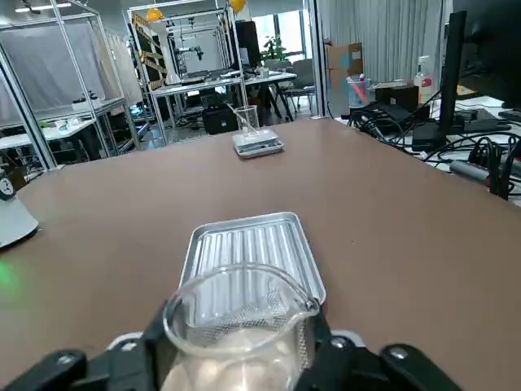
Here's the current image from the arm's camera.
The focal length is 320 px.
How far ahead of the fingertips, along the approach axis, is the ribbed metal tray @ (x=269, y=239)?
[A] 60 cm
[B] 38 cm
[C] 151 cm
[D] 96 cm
[B]
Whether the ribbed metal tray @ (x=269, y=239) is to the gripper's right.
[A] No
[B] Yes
[B]
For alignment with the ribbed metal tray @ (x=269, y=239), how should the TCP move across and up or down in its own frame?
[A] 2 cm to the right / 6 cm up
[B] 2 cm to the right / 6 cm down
[B]
